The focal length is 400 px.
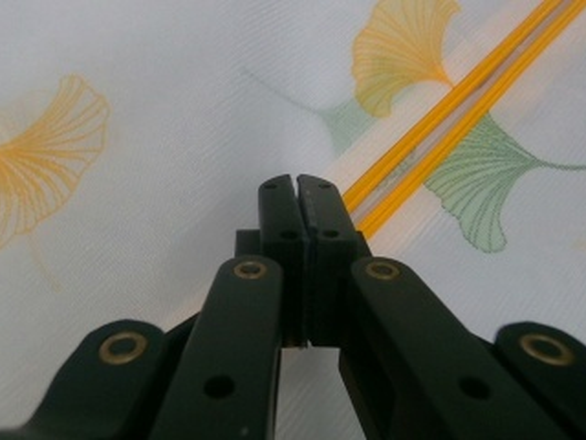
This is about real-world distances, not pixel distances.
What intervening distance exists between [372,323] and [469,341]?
0.01m

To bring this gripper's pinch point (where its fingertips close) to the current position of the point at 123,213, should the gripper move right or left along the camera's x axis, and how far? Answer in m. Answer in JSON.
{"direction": "left", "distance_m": 0.046}

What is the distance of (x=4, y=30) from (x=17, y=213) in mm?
64

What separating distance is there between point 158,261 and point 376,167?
0.229 feet

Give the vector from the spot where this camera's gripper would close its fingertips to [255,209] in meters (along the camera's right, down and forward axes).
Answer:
(-0.009, 0.002, 0.008)

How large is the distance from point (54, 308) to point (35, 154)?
0.05m

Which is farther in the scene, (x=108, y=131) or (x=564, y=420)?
(x=108, y=131)

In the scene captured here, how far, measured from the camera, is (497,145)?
12.8 cm

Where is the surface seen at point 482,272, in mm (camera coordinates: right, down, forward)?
(54, 15, 117)

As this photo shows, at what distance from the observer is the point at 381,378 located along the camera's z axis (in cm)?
6.4

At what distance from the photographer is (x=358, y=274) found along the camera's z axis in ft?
0.24

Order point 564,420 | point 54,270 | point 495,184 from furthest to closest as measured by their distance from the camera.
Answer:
1. point 495,184
2. point 54,270
3. point 564,420

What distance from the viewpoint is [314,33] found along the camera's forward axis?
13.3cm

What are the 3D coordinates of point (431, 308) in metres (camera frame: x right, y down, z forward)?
(0.022, 0.014, 0.065)

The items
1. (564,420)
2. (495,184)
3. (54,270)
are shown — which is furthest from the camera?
(495,184)

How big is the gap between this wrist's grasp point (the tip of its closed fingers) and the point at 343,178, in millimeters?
23

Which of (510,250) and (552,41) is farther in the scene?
(552,41)

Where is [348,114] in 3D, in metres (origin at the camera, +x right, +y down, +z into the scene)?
(0.017, -0.033, 0.127)

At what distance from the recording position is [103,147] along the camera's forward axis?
114 millimetres

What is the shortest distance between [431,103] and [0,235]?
135 mm

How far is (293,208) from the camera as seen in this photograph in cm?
8.8

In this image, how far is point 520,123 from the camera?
5.19 inches

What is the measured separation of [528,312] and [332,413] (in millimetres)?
62

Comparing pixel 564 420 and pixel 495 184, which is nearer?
pixel 564 420

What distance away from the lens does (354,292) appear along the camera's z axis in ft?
0.23

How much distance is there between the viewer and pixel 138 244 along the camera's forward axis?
109mm

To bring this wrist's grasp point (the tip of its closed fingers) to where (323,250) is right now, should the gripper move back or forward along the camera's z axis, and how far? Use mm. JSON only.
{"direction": "back", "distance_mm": 30}
